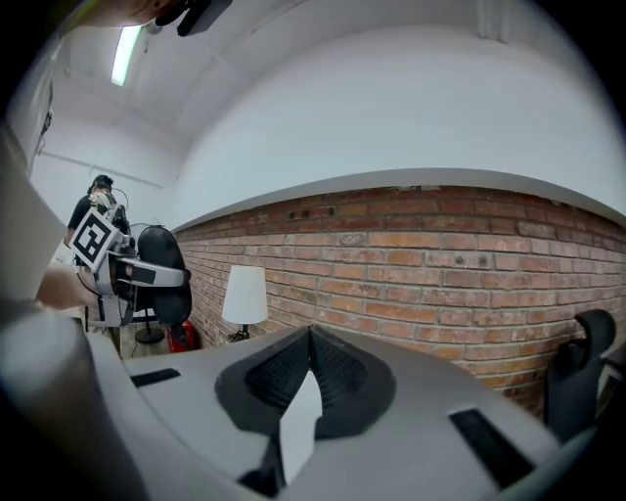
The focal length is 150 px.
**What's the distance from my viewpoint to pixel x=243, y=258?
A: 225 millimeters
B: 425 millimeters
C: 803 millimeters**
C: 803 millimeters

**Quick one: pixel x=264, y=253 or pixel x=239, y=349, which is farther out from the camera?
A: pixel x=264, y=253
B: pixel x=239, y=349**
A: pixel x=264, y=253

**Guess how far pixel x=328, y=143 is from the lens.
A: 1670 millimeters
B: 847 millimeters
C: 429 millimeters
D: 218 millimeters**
C: 429 millimeters

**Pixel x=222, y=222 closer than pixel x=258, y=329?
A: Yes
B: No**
B: No

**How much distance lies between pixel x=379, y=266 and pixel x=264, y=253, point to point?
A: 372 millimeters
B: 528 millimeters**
B: 528 millimeters

